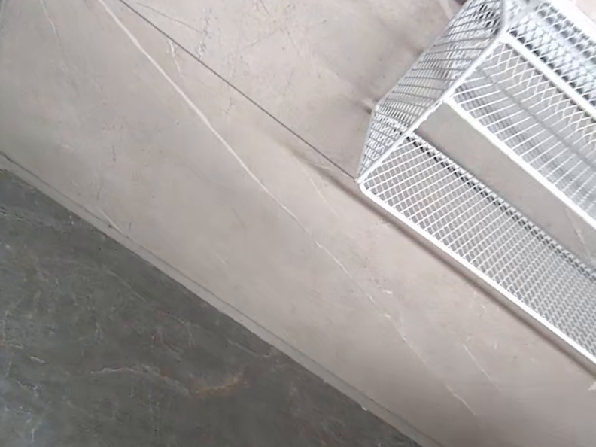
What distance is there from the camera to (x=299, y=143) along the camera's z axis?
499 mm

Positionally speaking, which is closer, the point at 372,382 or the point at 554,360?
the point at 554,360

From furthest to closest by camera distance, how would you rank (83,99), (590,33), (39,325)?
(83,99) → (39,325) → (590,33)

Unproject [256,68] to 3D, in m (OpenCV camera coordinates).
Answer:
(-0.040, -0.127, 0.465)

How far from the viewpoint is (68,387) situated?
0.441 m

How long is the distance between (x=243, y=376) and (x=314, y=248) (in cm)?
16.0

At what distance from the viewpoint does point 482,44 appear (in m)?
0.314

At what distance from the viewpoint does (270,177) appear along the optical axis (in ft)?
1.729

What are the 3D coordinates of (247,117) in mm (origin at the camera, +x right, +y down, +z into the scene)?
(-51, -94, 493)

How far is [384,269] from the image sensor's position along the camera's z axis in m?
0.569

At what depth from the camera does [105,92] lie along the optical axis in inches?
19.82

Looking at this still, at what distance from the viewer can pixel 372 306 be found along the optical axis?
60.2 cm

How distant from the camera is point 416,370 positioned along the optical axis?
651mm

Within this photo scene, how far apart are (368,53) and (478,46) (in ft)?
0.450

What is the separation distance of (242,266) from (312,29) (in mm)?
269

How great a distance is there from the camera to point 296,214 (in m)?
0.547

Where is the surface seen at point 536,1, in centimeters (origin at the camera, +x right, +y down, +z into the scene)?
(15.4, -13.4, 37.1)

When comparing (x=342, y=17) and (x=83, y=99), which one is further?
(x=83, y=99)

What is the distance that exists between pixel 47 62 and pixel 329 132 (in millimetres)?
289

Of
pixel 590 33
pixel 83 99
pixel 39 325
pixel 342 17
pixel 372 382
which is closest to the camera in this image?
pixel 590 33

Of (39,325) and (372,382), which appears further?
(372,382)

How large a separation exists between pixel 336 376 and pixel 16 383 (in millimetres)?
411

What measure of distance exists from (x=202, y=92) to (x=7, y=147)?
0.861 feet
